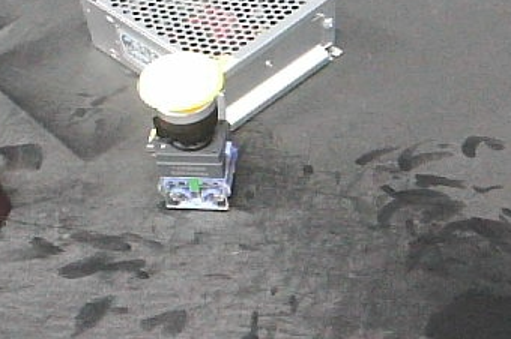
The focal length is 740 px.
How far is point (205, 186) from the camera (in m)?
0.369
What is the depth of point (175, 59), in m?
0.342
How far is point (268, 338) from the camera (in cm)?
32.9
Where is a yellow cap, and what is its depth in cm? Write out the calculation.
Position in the image: (179, 83)
Endpoints: (139, 84), (223, 84)
Span in the image = 223 - 139 = 84 px
True span: about 3.8 cm
Distance from the camera = focal length * true span / span in the image = 740 * 3.8 / 84 = 33.5 cm
